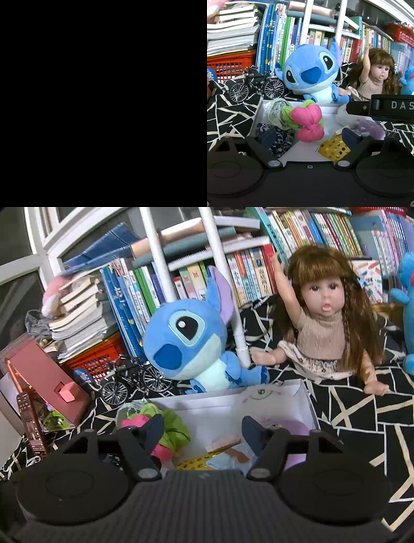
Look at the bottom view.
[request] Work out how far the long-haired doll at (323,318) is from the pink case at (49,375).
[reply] 0.594 m.
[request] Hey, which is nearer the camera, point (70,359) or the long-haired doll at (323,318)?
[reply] The long-haired doll at (323,318).
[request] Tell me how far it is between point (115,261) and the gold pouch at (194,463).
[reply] 0.389 m.
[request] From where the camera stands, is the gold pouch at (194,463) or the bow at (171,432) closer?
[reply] The gold pouch.
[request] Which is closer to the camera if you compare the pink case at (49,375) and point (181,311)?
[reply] Point (181,311).
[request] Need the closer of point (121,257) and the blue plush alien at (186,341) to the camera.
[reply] The blue plush alien at (186,341).
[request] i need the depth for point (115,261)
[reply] 0.315 m.
